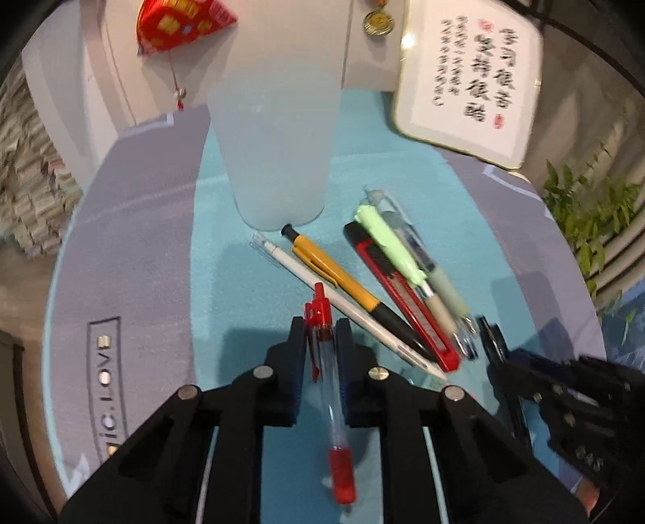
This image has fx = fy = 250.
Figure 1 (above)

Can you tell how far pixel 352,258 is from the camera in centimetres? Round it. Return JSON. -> {"answer_cm": 17}
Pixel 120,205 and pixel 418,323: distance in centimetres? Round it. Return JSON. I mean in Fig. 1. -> {"answer_cm": 28}
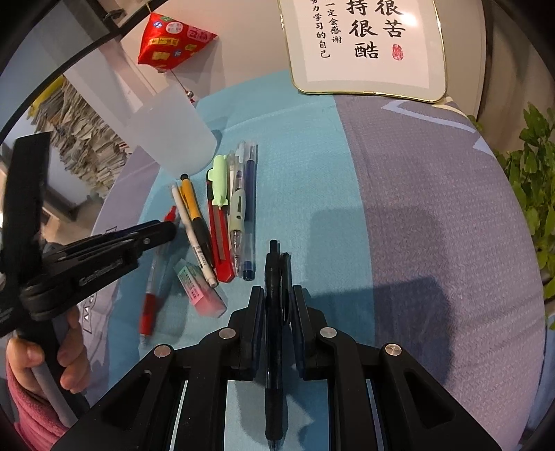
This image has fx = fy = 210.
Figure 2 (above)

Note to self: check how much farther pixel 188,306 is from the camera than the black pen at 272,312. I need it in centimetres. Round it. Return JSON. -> {"answer_cm": 4}
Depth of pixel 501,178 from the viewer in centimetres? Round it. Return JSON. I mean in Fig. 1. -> {"answer_cm": 24}
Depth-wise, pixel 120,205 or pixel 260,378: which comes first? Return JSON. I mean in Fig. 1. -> {"answer": "pixel 260,378"}
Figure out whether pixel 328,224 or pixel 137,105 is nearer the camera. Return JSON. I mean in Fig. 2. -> {"answer": "pixel 328,224"}
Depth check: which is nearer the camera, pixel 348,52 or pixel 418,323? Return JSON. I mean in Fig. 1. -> {"answer": "pixel 418,323"}
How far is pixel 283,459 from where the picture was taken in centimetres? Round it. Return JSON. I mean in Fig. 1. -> {"answer_cm": 10}
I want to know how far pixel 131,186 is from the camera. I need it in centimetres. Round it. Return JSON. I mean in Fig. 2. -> {"answer_cm": 29}
